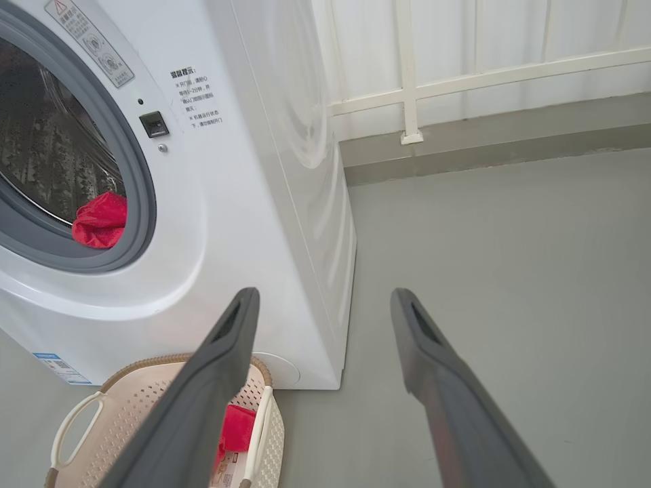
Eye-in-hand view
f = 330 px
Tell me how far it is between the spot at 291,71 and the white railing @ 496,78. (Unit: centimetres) They're about 98.7 centimetres apart.
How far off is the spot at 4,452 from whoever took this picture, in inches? About 24.0 inches from the camera.
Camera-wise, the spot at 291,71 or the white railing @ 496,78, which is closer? Pretty sure it's the spot at 291,71.
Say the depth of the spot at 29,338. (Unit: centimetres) Roughly 58.2 centimetres from the viewpoint.
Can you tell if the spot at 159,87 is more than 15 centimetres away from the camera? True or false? true
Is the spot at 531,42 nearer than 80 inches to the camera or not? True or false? true
